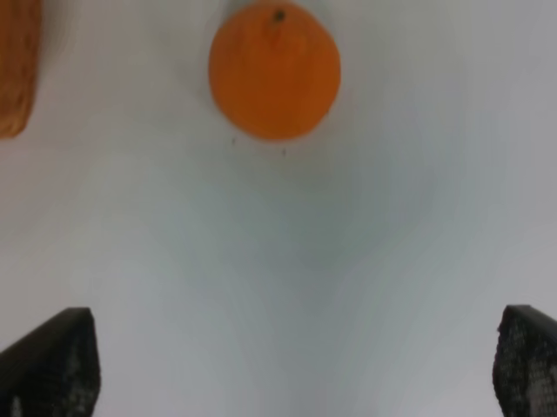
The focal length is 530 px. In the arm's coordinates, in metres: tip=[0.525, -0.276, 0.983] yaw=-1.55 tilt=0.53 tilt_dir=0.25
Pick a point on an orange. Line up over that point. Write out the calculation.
Orange: pixel (273, 58)
Going straight down, the gripper lands at: (319, 295)
Gap right in the image ~ -0.022 m
Gap up in the image ~ 0.137 m
Image right, in the arm's axes = (cos(yaw), sin(yaw)) = (cos(-1.55), sin(-1.55)) = (0.021, -1.000)
Image up, in the arm's axes = (-sin(yaw), cos(yaw)) = (1.000, 0.021)
Move = gap right * image right + gap up * image up = -0.022 * (0.021, -1.000) + 0.137 * (1.000, 0.021) = (0.137, 0.025) m
Target = tip + move = (0.525, -0.276) + (0.137, 0.025) = (0.662, -0.251) m
Length of the move = sqrt(0.137**2 + 0.025**2) = 0.139 m
Lined up before the move (within 0.02 m)? 0.139 >= 0.02, so no
